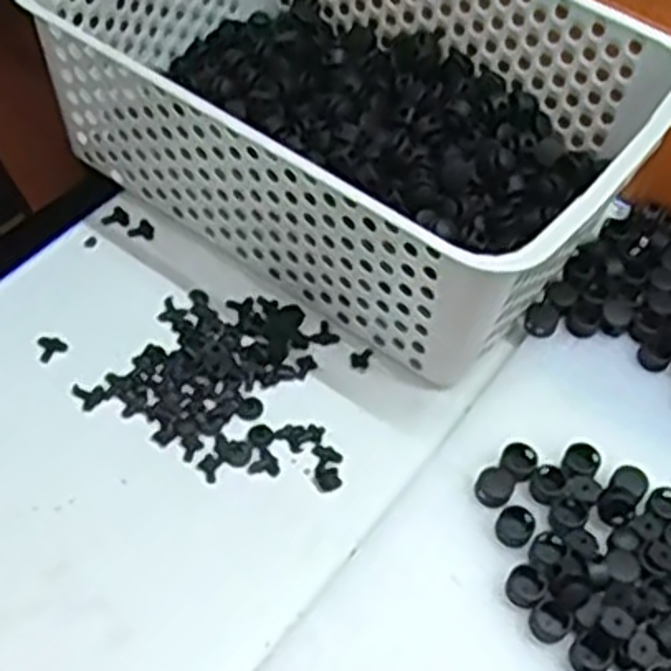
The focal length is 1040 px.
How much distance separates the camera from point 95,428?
497 mm

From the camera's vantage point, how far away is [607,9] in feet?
1.812

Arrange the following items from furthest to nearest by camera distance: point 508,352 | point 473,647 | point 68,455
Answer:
point 508,352 → point 68,455 → point 473,647

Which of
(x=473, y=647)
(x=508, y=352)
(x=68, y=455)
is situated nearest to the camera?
(x=473, y=647)

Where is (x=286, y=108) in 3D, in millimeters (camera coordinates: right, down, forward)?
(-28, -131, 602)

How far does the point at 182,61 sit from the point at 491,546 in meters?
0.361

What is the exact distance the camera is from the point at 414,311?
0.487m

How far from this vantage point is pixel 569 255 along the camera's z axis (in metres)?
0.561

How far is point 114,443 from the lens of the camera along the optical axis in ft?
1.616

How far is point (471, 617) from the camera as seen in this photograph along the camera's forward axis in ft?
1.465

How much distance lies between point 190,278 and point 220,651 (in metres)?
0.205

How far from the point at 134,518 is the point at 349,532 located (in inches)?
3.83

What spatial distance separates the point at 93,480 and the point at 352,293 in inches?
5.96

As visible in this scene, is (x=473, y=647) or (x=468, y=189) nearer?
(x=473, y=647)

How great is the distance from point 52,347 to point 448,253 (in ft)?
0.686

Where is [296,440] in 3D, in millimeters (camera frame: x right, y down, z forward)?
(-19, 51, 501)

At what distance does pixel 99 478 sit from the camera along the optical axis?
0.481 m

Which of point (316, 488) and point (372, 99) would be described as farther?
point (372, 99)

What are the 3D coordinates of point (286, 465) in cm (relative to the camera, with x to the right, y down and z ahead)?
(-2.3, 6.1, 49.3)

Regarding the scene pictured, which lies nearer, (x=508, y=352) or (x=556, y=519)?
(x=556, y=519)

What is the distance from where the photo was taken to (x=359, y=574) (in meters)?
0.457

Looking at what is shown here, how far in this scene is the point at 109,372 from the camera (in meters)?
0.514

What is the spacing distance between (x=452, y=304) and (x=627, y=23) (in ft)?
0.637
